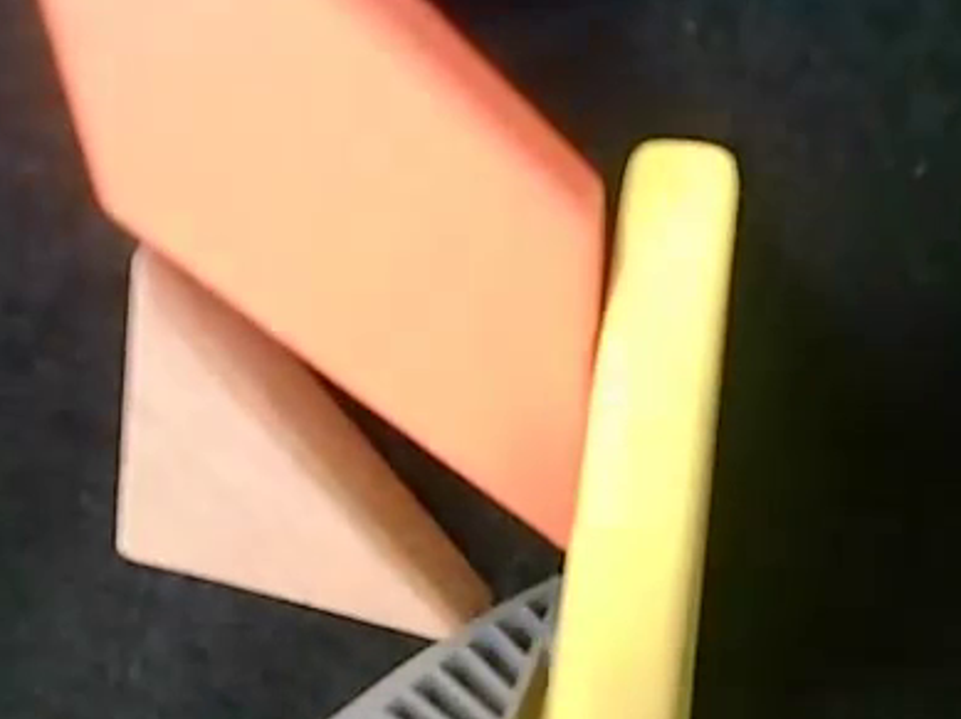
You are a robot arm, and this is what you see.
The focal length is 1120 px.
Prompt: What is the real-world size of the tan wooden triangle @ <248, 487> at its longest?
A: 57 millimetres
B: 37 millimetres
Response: B: 37 millimetres

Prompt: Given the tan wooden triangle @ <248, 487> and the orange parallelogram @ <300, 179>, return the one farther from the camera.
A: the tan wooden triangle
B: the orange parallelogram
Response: A: the tan wooden triangle

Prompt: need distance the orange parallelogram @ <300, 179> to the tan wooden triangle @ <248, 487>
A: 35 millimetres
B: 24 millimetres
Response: A: 35 millimetres

